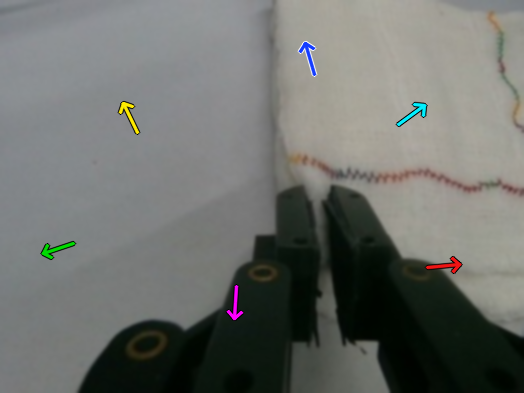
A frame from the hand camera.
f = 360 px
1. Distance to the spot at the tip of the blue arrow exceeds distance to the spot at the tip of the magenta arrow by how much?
66 mm
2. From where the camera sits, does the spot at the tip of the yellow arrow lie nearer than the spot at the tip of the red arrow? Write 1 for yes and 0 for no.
0
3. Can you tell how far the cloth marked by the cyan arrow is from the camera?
120 mm
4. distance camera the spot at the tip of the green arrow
100 mm
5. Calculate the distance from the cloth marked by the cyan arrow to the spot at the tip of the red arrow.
56 mm
